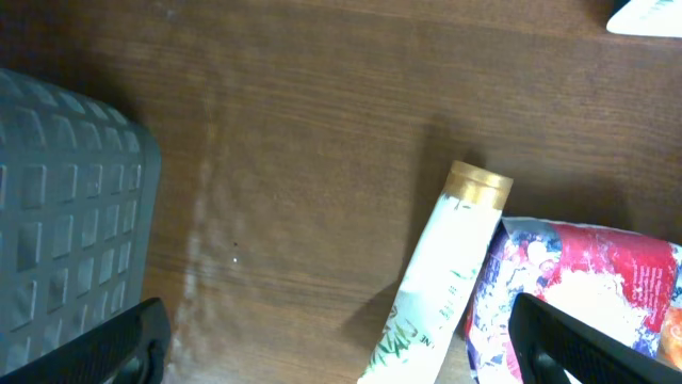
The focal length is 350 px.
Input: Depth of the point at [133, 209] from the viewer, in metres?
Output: 0.293
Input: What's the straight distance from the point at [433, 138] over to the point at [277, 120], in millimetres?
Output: 140
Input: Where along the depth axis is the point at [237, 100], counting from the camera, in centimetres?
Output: 32.0
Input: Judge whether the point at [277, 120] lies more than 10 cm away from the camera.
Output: Yes.
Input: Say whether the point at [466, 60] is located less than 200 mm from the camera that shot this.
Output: No.
